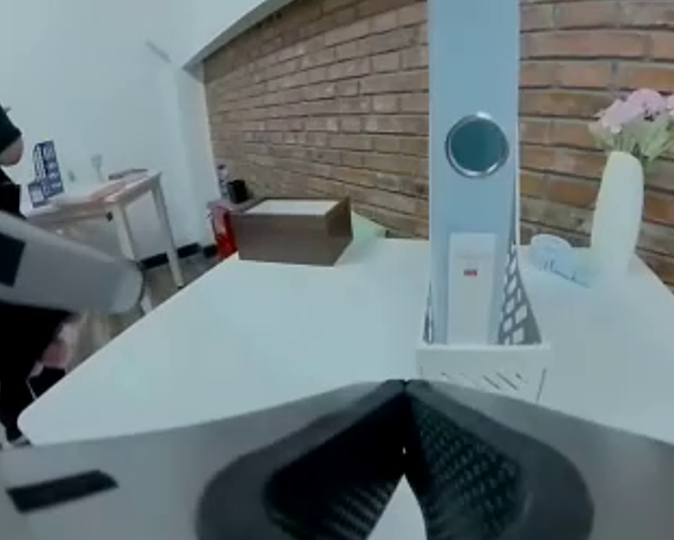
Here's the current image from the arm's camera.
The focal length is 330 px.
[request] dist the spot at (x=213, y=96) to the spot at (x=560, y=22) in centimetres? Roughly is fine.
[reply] 212
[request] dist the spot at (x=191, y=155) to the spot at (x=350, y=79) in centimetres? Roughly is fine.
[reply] 177
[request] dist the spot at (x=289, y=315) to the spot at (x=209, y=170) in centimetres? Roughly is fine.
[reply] 228
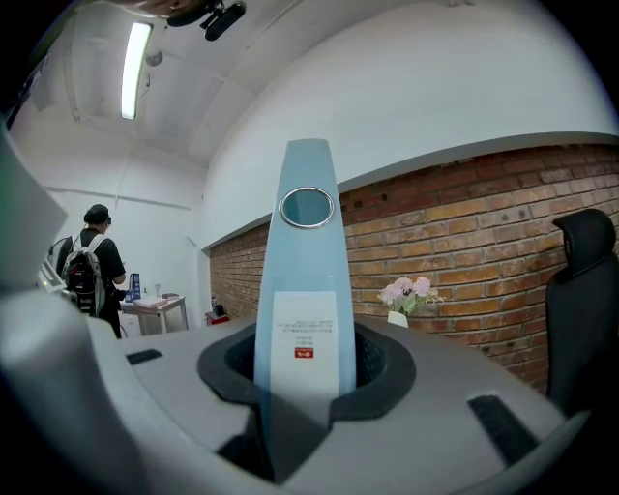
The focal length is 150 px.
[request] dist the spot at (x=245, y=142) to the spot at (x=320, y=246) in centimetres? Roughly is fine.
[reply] 162
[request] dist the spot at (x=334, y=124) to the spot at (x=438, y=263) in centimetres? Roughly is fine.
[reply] 73
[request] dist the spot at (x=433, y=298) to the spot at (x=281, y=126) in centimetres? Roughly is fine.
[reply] 120
